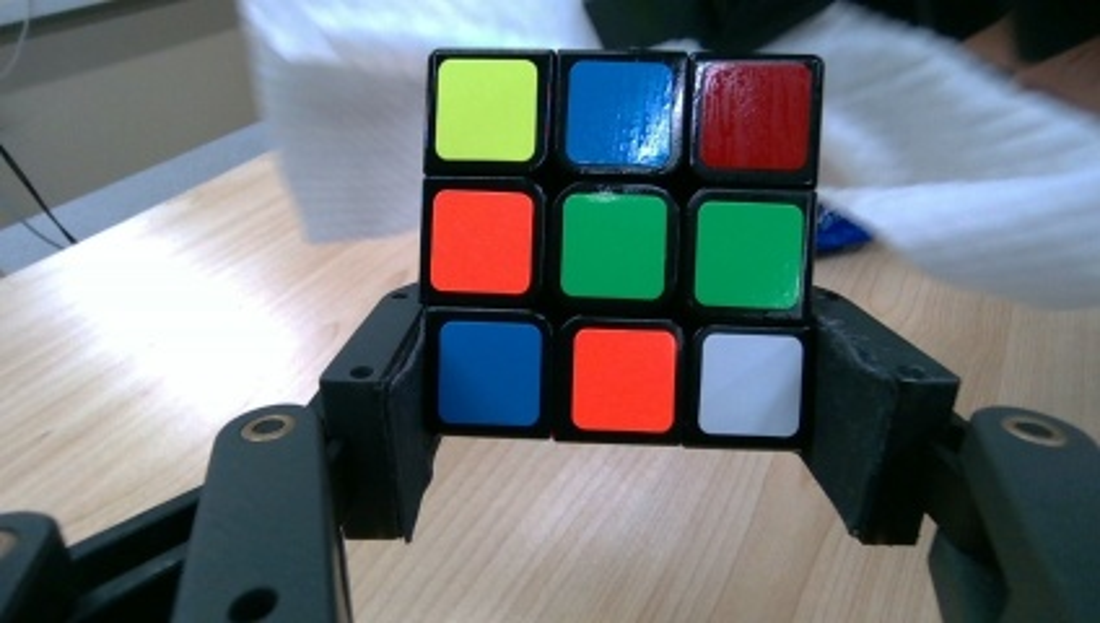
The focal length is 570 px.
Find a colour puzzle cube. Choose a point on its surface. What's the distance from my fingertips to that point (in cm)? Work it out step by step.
Where the fingertips would meet: at (599, 321), depth ≈ 11.2 cm
Colour puzzle cube: at (621, 162), depth ≈ 8.5 cm
Forward = object depth - fingertip depth = 8.5 - 11.2 = -2.7 cm
Right of the fingertips ≈ 0.1 cm
Down from the fingertips ≈ -2.4 cm
Straight-line distance = √(forward² + right² + down²) = √((-2.7)² + 0.1² + (-2.4)²) = 3.6 cm
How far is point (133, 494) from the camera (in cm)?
21.8
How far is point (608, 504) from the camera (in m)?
0.193
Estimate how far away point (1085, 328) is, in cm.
22.8
